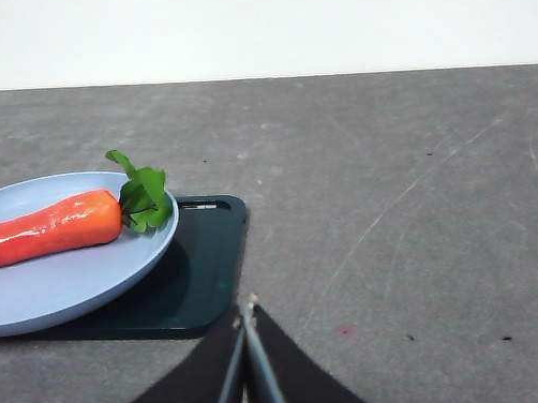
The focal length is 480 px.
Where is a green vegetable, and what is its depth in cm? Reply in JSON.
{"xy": [145, 206], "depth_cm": 37.0}
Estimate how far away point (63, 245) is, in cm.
35.5
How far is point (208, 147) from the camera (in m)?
0.54
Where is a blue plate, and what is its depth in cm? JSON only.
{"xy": [45, 292], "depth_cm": 33.0}
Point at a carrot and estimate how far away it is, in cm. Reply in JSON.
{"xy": [80, 220], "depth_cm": 34.8}
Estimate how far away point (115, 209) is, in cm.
35.4
